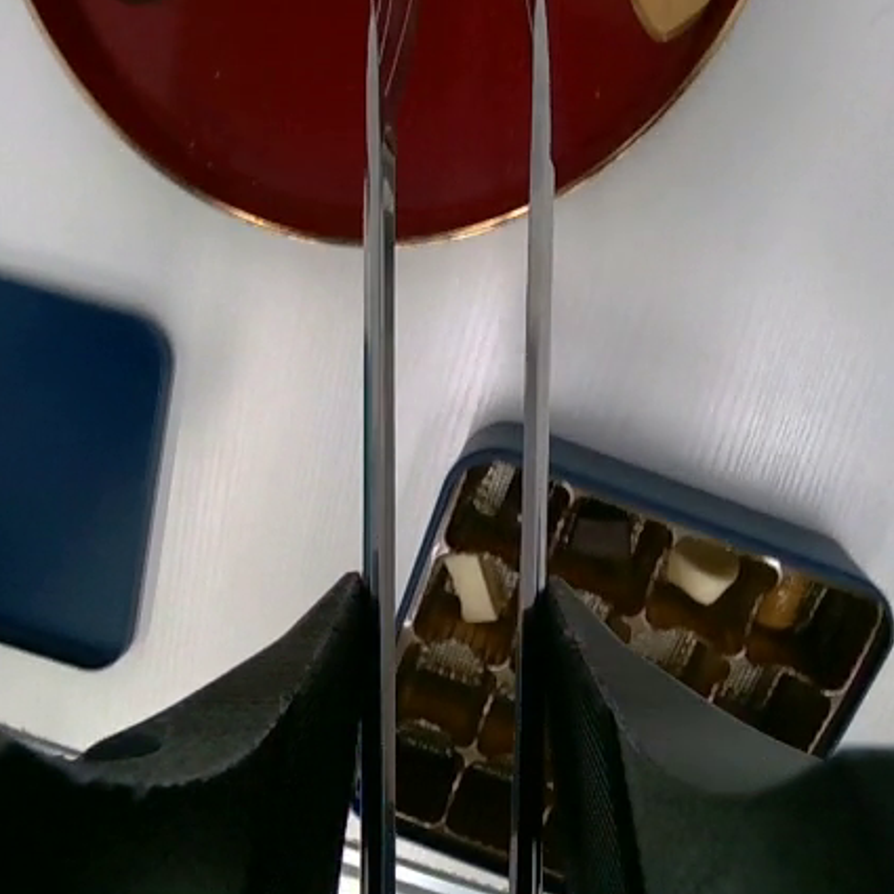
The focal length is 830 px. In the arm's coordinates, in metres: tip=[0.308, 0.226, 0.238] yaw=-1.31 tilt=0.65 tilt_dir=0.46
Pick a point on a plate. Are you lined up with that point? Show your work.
Plate: at (228, 83)
Spot straight below the gripper: (536, 408)
Gap right in the image ≈ -0.129 m
Gap up in the image ≈ 0.133 m
Image right, in the arm's axes = (cos(yaw), sin(yaw)) = (cos(-1.31), sin(-1.31)) = (0.258, -0.966)
Image up, in the arm's axes = (-sin(yaw), cos(yaw)) = (0.966, 0.258)
Move = gap right × image right + gap up × image up = -0.129 × (0.258, -0.966) + 0.133 × (0.966, 0.258) = (0.095, 0.159) m
New position = tip + move = (0.308, 0.226) + (0.095, 0.159) = (0.403, 0.385) m
Distance to move = √(0.095² + 0.159²) = 0.185 m
Lined up (within 0.02 m)? 0.185 ≥ 0.02, so no
